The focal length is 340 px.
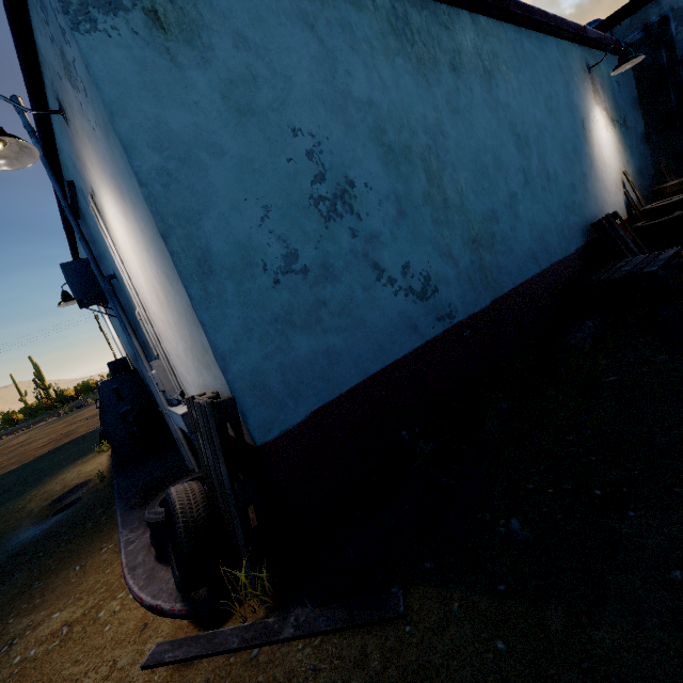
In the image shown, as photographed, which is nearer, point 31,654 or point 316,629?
point 316,629

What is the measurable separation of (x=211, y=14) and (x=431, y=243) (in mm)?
2309

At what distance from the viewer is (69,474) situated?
738 cm

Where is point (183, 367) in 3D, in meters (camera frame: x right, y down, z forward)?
(-1.37, 0.23, 2.96)

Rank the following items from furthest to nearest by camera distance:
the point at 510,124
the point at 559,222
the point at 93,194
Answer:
the point at 559,222, the point at 510,124, the point at 93,194

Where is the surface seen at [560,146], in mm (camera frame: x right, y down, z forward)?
(3301, -2932, 5141)

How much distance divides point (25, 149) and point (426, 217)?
10.7 ft

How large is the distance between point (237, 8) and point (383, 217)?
1.70 metres

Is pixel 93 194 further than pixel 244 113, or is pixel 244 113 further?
pixel 93 194

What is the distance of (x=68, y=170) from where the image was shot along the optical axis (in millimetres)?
3613

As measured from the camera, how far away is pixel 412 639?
156cm

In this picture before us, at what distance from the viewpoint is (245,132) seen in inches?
88.9

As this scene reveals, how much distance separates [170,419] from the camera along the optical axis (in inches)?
177

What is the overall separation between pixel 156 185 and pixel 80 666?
3.00 m

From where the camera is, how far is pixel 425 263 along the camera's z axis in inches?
125

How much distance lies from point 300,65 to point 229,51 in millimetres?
550

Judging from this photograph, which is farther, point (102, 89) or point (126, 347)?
point (126, 347)

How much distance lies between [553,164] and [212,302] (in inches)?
210

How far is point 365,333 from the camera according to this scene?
269cm

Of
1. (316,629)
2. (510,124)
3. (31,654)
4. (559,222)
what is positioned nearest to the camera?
(316,629)

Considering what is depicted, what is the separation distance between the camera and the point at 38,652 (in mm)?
2424

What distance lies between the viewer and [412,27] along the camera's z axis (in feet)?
11.0

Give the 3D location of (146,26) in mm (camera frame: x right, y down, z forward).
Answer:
(-1121, -1814, 1965)
